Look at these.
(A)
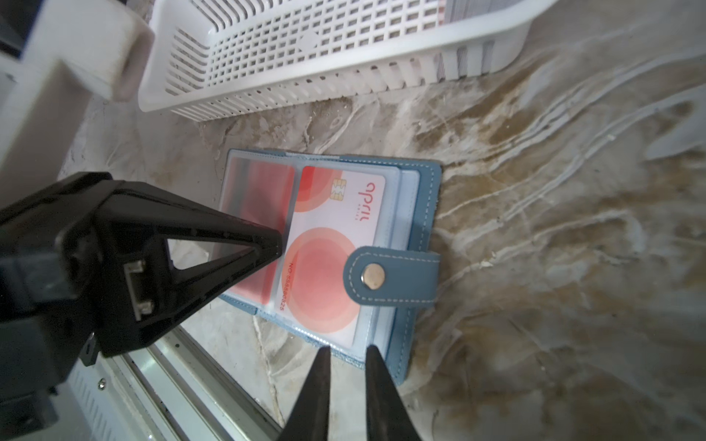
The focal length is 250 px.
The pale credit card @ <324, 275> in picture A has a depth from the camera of 137 millimeters.
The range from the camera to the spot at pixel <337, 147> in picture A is 154 millimeters.
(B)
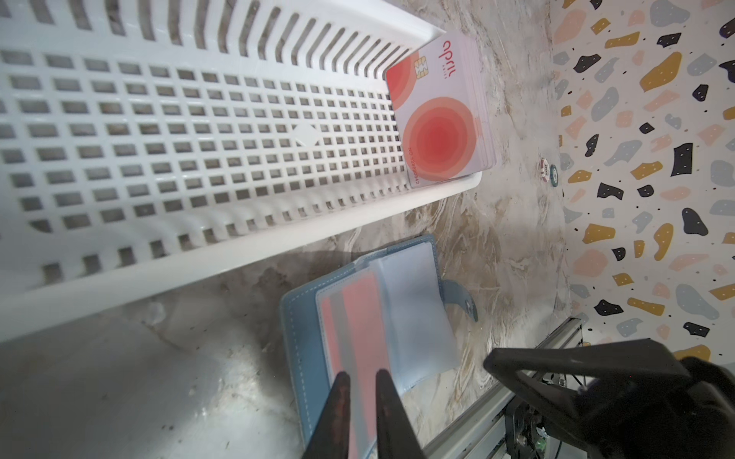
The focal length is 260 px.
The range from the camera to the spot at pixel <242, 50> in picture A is 202 millimeters.
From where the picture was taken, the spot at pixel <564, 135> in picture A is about 103 millimeters away.
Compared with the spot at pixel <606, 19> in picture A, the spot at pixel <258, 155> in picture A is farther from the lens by 71 millimeters.
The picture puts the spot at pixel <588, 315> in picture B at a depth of 575 millimeters.
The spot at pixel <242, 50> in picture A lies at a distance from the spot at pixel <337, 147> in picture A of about 127 millimeters.
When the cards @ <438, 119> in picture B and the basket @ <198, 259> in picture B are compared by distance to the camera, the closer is the basket.
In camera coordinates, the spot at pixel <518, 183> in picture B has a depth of 375 millimeters.
